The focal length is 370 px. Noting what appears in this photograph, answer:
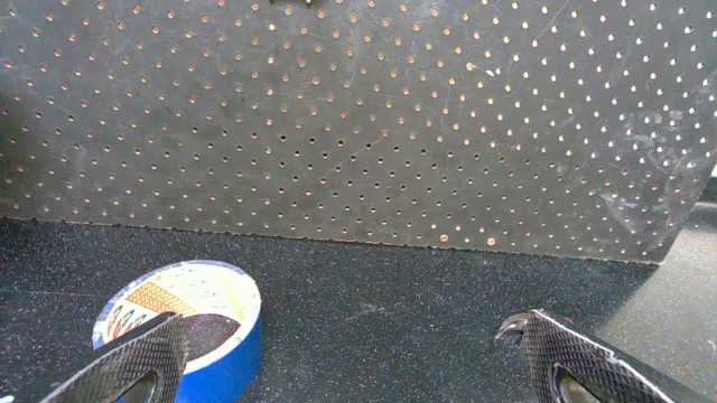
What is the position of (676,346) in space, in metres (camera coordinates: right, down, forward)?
(0.258, 0.114, 0.294)

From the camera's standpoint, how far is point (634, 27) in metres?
0.286

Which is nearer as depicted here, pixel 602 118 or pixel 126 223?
pixel 602 118

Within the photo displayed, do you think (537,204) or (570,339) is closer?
(570,339)

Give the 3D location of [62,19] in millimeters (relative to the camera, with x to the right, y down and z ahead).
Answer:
(-224, -141, 278)

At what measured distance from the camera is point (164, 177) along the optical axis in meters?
0.334

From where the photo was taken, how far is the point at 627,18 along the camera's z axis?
0.929 ft

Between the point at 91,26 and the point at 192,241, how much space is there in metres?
0.190

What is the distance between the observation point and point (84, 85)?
29.8 centimetres

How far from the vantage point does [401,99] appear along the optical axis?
30.7 cm

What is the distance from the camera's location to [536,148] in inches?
13.01

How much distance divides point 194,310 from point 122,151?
0.164m

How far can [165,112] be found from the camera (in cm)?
30.8

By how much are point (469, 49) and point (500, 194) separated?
137 millimetres

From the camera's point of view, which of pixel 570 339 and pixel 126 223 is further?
pixel 126 223

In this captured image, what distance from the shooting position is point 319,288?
0.312 meters

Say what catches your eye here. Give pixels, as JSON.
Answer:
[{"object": "blue tape roll", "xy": [184, 308]}]

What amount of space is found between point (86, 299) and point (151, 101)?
0.164 metres
